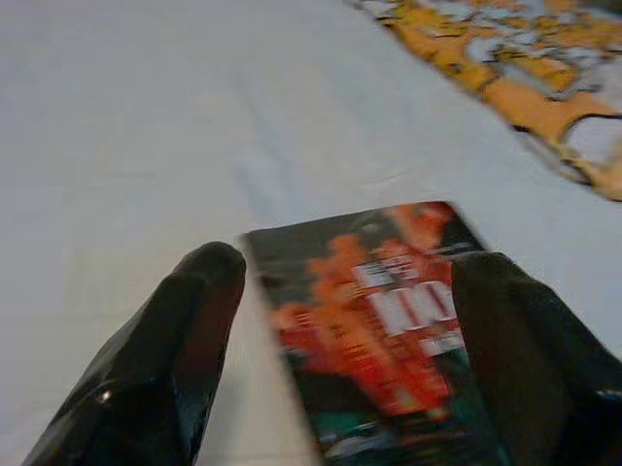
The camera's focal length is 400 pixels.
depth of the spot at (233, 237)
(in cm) roughly 23.5 centimetres
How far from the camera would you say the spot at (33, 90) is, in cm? roughly 32.2 centimetres
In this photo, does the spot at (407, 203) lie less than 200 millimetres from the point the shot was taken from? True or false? false
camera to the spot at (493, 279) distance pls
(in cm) roughly 8.2 centimetres
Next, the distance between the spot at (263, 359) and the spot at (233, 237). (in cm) roughly 8.3 centimetres
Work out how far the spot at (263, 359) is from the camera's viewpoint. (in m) roughly 0.178 metres
